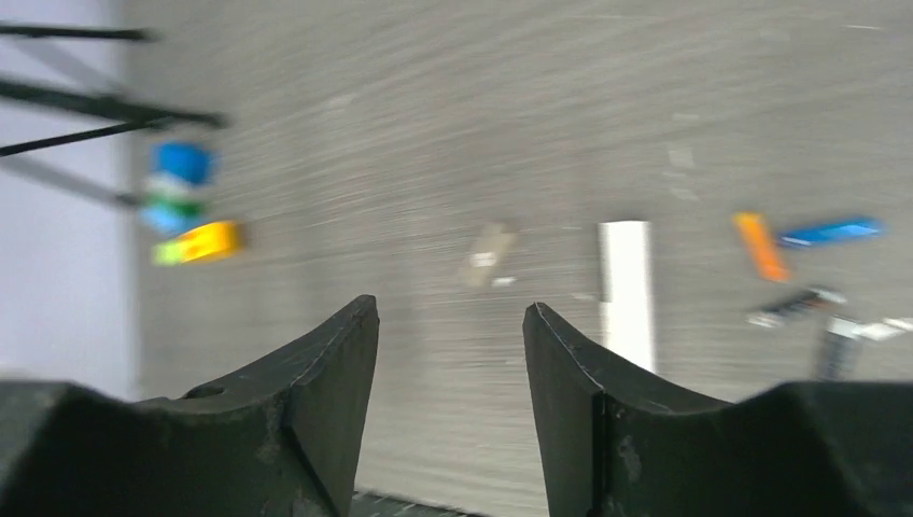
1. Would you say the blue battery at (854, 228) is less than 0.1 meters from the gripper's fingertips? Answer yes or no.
no
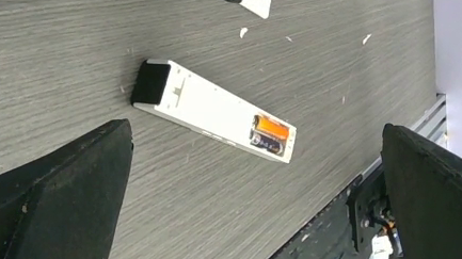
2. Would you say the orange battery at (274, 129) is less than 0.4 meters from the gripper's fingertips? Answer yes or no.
yes
